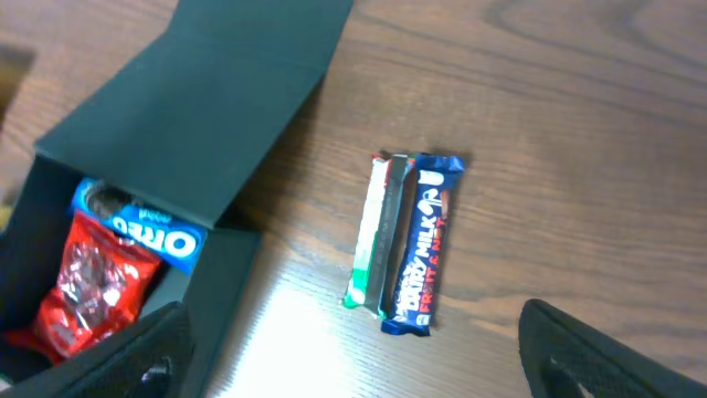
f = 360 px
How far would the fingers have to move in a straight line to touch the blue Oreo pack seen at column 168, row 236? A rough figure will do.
27 cm.
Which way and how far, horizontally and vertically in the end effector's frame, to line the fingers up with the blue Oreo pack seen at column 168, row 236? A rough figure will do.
16 cm to the left, 9 cm down.
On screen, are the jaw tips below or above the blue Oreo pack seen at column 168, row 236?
Below.
